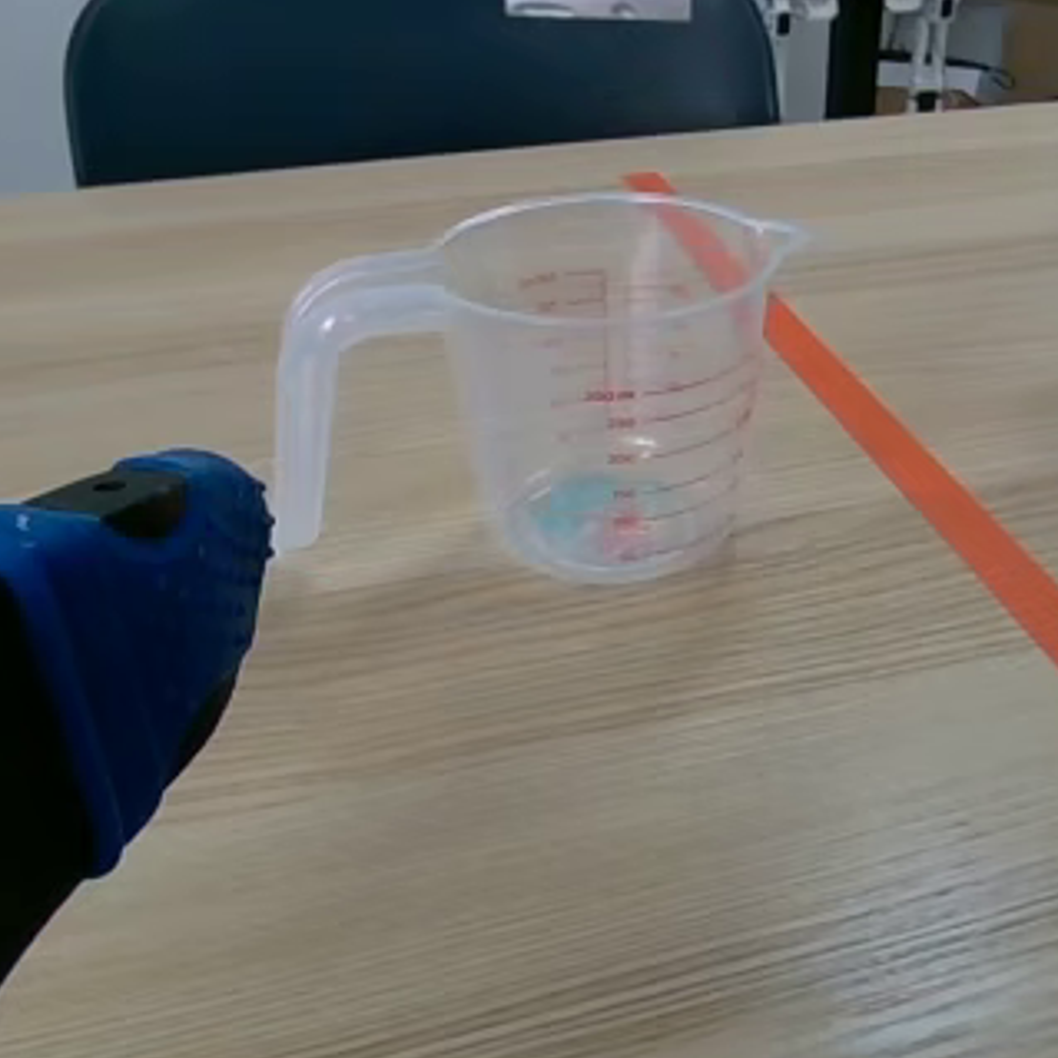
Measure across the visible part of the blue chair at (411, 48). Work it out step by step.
True size ≈ 41.0 cm
Edge pixels: (65, 80), (765, 17)
Apparent size = √((765 - 65)² + (80 - 17)²) = 703 px
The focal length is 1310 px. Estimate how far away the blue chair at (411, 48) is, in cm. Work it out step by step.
Distance = focal length · true size / apparent size = 1310 · 41.0 / 703 = 76.4 cm
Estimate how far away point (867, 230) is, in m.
0.620
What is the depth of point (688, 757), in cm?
31.1
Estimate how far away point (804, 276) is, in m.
0.569
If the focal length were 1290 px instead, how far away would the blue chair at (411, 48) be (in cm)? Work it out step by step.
Distance = focal length · true size / apparent size = 1290 · 41.0 / 703 = 75.2 cm
